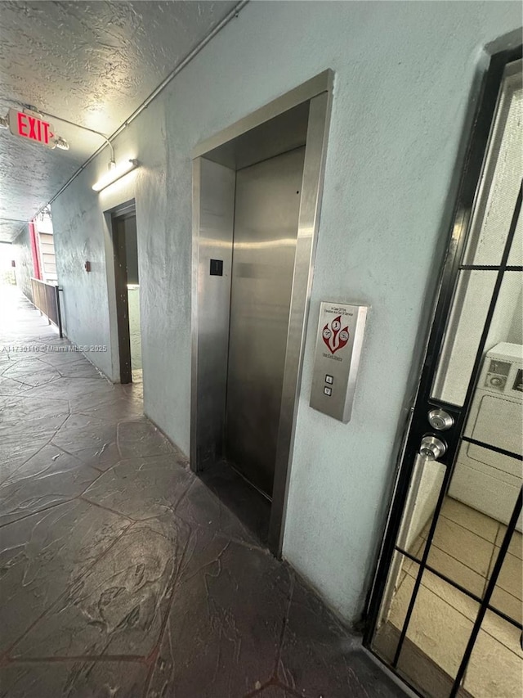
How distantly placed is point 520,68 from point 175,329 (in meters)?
2.14

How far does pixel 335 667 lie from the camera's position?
1123 millimetres

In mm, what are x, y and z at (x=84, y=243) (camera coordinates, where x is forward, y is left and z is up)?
(4129, 2681, 1597)

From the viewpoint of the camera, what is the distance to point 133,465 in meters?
2.25

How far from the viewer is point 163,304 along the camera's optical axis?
92.5 inches

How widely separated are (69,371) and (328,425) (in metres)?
4.43

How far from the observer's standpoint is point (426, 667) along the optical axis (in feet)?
3.75

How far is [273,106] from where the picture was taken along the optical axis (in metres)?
1.24

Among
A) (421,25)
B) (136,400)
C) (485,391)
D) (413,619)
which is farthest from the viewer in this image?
(136,400)

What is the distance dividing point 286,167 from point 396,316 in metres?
1.22

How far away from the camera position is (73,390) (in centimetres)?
359

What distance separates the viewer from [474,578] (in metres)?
1.51

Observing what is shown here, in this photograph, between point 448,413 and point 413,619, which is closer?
point 448,413

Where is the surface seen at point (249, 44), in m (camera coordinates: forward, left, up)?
(1.34, 0.06, 1.49)

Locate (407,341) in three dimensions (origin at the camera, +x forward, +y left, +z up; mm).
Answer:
(953, -510, 26)

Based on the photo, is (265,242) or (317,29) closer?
(317,29)

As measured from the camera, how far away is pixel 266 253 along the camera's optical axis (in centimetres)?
180

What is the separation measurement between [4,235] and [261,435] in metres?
16.4

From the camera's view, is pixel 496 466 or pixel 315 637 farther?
pixel 496 466

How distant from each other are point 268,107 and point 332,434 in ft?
4.97

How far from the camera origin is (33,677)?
1042 millimetres

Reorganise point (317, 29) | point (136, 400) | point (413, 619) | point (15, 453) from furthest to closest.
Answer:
point (136, 400)
point (15, 453)
point (413, 619)
point (317, 29)

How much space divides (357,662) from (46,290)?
945cm
